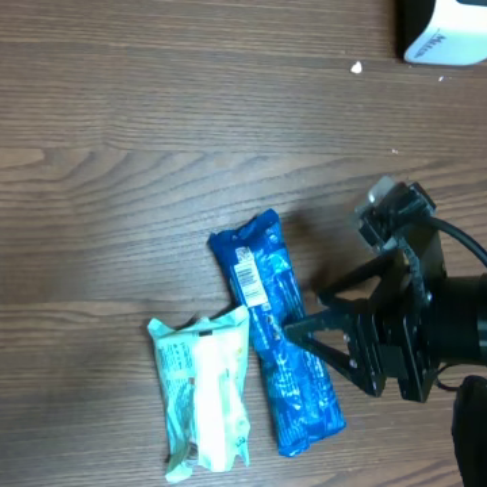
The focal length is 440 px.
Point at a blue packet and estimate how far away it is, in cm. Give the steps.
Position in the image: (250, 252)
Edges: (242, 227), (315, 441)
Size in the image = √((315 − 242)² + (441 − 227)²) = 226 px
True size ≈ 18.5 cm
Distance = focal length × true size ÷ size in the image = 440 × 18.5 ÷ 226 = 36.0 cm
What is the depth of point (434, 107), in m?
0.421
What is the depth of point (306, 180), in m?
0.393
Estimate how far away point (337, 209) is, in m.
0.397
